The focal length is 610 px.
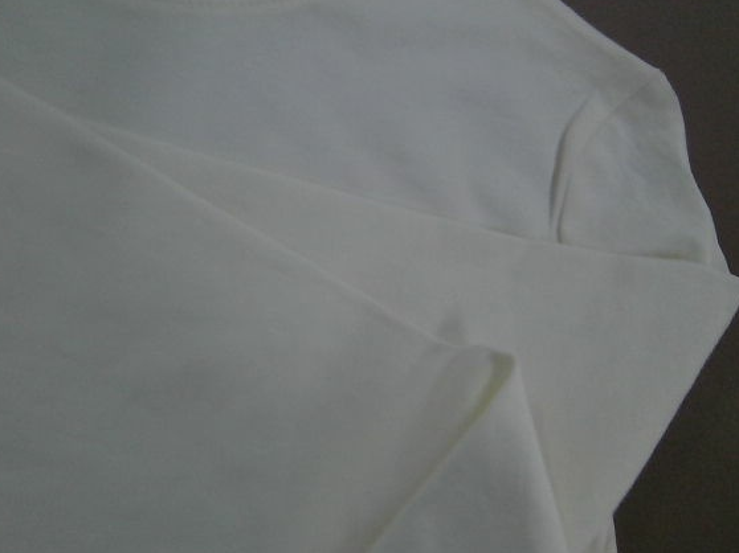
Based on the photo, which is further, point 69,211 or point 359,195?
point 359,195

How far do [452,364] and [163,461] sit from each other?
9.0 centimetres

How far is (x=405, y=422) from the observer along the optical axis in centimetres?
18.4

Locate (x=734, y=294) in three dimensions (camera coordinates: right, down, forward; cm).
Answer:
(14.4, 0.7, 24.3)

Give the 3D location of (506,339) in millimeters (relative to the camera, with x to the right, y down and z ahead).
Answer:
(46, 21, 204)

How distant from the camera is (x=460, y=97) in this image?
22.3 cm

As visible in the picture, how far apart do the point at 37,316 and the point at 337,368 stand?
0.082m

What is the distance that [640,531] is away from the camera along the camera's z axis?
0.664 ft

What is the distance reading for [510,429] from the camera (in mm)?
196

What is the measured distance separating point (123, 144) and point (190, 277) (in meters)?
0.044

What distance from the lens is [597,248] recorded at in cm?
22.6

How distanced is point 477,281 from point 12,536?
0.149 m

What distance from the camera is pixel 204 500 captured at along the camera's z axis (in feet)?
0.524

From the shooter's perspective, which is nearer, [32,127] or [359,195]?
[32,127]

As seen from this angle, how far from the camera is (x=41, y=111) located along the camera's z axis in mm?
173

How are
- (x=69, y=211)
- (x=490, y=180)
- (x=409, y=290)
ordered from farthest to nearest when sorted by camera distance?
(x=490, y=180)
(x=409, y=290)
(x=69, y=211)

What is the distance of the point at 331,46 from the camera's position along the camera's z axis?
211mm

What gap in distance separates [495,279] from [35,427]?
0.144 m

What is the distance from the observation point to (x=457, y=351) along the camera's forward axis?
0.197m

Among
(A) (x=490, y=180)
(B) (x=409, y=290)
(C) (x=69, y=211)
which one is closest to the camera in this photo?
(C) (x=69, y=211)

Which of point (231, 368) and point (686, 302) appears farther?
point (686, 302)

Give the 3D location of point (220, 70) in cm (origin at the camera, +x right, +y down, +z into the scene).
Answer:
(-4.7, -6.5, 19.5)

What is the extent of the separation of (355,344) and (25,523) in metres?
0.097
